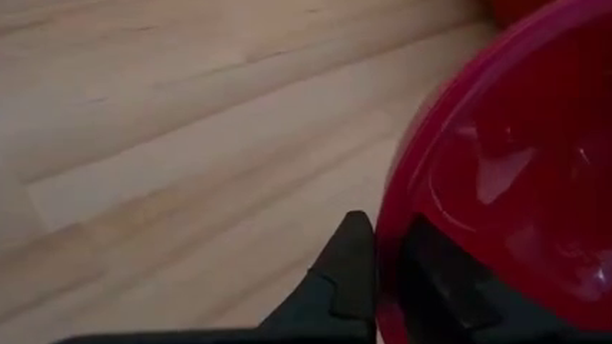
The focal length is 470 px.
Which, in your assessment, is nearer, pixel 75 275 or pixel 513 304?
pixel 513 304

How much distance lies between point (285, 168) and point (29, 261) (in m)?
0.128

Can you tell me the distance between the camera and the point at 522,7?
320 millimetres

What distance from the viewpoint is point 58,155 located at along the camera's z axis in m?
0.219

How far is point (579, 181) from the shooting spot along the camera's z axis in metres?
0.126

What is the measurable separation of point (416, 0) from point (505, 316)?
33.3 cm

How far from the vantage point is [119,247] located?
0.731 feet

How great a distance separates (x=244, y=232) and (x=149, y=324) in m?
0.061

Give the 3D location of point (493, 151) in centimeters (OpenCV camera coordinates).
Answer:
(5.1, -0.6, 12.1)

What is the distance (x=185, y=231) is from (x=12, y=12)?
0.418ft

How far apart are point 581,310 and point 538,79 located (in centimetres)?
6.9

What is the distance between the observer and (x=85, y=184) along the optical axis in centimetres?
22.2

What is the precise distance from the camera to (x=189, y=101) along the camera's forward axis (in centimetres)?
25.1

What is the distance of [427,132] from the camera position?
8.9 cm

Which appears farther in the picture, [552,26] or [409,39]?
[409,39]

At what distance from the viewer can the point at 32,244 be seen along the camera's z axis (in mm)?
208

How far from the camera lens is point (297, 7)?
0.296 m

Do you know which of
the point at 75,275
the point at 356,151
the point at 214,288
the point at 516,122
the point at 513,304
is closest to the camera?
the point at 513,304

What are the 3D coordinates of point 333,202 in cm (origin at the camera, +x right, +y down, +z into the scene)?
(1.7, 1.8, 28.0)

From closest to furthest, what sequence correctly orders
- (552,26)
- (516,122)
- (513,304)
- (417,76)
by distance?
(513,304)
(552,26)
(516,122)
(417,76)

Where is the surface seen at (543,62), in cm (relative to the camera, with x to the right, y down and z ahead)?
(6.0, -2.8, 11.0)

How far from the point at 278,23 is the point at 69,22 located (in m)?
0.113
